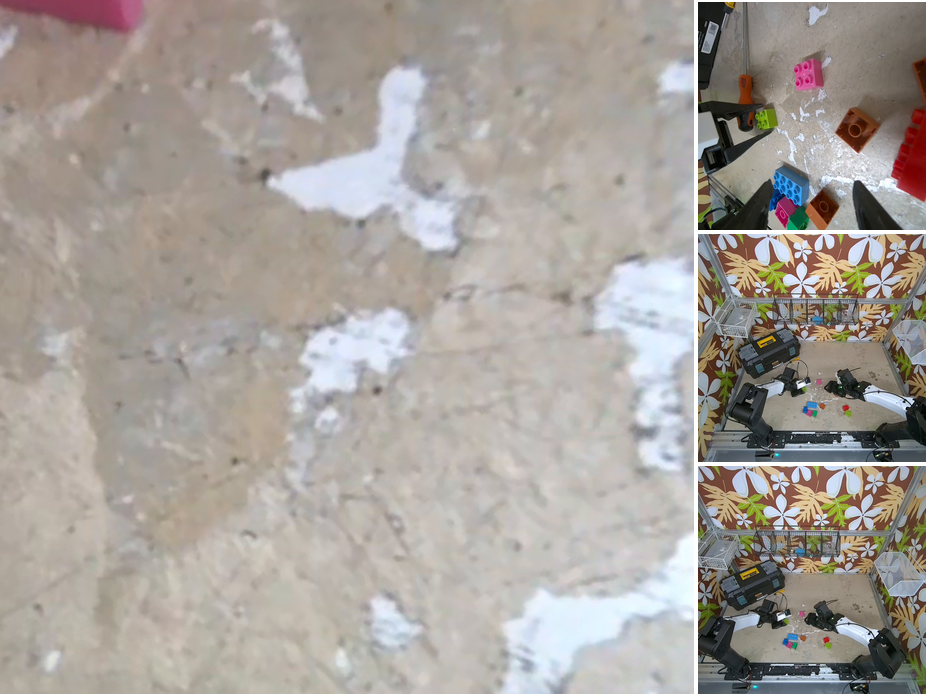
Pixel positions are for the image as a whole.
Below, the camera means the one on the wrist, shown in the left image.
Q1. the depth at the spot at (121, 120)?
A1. 11.8 centimeters

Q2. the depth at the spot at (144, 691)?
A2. 10.1 centimeters

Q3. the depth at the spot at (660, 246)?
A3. 11.8 centimeters

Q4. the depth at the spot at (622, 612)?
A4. 10.7 centimeters

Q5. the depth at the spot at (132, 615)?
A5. 10.3 centimeters

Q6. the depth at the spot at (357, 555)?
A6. 10.6 centimeters

